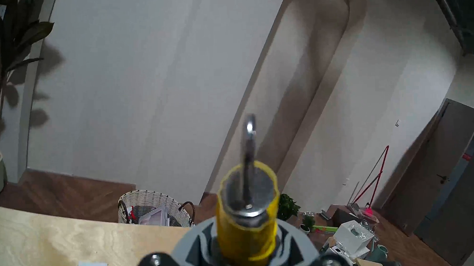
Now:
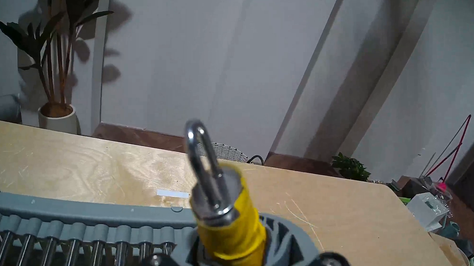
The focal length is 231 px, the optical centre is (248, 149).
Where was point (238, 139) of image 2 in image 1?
[172, 182]
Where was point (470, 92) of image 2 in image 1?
[387, 126]
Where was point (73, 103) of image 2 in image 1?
[1, 148]
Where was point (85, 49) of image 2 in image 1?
[14, 94]
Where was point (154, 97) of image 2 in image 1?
[83, 141]
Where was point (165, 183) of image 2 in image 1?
[85, 255]
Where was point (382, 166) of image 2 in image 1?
[311, 198]
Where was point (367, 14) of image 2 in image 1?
[289, 65]
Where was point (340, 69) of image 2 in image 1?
[267, 113]
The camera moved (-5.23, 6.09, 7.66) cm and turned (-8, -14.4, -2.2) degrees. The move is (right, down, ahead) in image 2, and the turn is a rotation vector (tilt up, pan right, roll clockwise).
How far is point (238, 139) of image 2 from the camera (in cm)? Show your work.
Same point in image 1: (172, 182)
Lens distortion: small
With the camera's turn undone = (172, 182) rotated by (8, 14.4, 2.2) degrees = (233, 147)
Parallax in y = 147 - 139 = 8 px, too small to triangulate
Depth by eye: about 175.4 cm
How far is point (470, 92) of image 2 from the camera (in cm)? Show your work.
Same point in image 1: (387, 126)
Lens distortion: too large to triangulate
Depth by eye: about 228.0 cm
